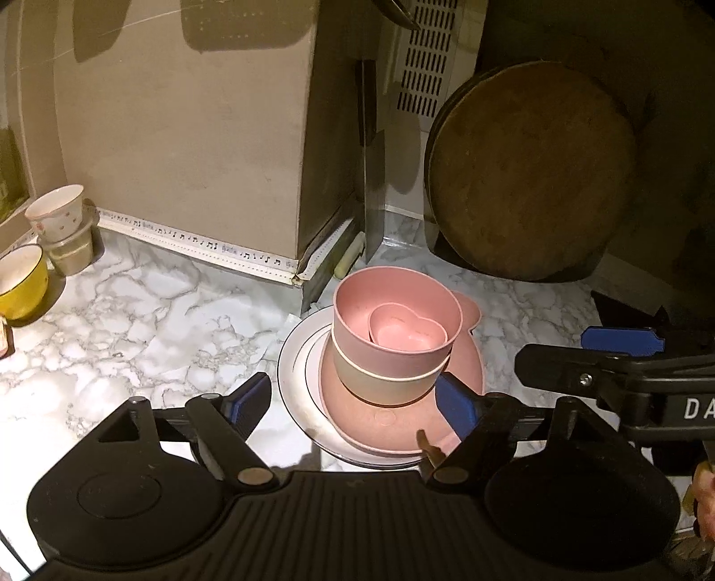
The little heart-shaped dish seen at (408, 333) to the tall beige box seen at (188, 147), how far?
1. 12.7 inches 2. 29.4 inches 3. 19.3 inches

1.

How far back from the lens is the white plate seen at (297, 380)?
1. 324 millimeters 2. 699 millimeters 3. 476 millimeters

1.

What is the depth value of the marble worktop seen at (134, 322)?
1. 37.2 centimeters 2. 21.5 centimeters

1.

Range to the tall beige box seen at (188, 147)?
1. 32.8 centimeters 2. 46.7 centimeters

1.

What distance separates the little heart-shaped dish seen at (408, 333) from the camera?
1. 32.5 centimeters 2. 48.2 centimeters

1.

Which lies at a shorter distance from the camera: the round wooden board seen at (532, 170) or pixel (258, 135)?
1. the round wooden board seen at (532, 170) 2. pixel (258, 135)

2.

